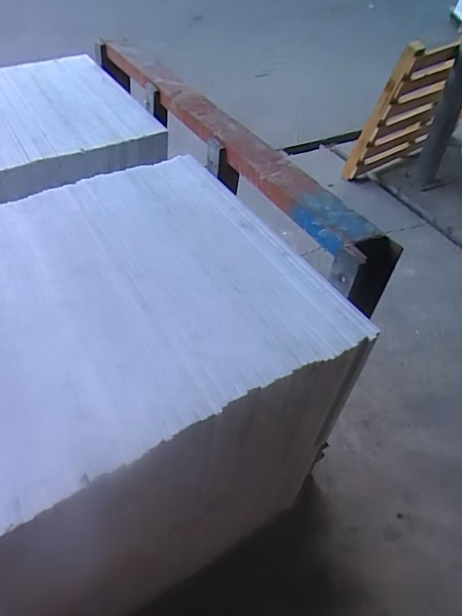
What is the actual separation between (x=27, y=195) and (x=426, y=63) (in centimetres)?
196.9

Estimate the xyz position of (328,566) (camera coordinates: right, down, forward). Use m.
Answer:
(0.259, 0.683, 1.161)

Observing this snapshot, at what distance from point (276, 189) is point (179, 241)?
19.9 cm

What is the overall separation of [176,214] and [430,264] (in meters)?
1.63

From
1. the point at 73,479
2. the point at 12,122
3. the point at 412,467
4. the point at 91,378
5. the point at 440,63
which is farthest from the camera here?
the point at 440,63

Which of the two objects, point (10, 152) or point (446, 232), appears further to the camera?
point (446, 232)

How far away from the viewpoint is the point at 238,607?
111.4cm

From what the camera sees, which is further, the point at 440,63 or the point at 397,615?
the point at 440,63

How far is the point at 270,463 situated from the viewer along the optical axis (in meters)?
0.77

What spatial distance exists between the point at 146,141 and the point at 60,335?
0.63m

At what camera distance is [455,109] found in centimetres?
247.2

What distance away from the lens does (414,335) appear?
1754 mm

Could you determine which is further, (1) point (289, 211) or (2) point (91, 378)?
(1) point (289, 211)

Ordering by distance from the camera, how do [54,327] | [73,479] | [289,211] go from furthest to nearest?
[289,211] → [54,327] → [73,479]

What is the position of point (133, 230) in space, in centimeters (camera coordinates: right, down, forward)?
(-18.2, -14.4, 81.5)

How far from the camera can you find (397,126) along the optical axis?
2337mm

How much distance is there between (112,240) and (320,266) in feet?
1.22

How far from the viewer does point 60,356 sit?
60.5 centimetres

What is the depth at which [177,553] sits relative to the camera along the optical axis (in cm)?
81.6

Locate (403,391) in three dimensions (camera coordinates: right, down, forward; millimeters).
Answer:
(612, 296, 1558)

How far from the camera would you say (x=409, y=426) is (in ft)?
4.78

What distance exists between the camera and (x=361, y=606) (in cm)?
109.0

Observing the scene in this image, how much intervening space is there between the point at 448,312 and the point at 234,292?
1.48m
